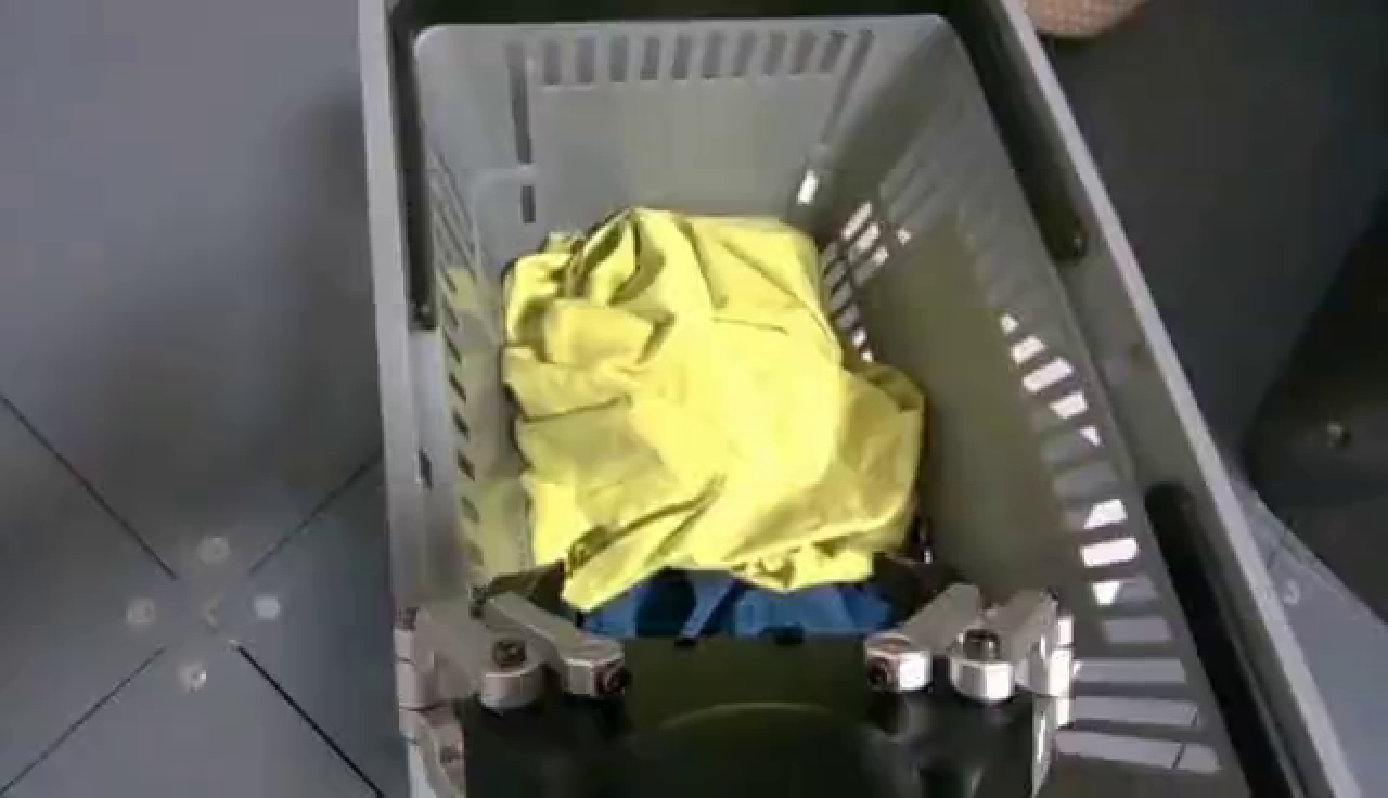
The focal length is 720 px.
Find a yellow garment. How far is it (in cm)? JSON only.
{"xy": [721, 447], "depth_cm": 40.1}
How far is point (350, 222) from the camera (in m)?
0.488
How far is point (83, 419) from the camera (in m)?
0.421
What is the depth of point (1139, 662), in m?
0.304
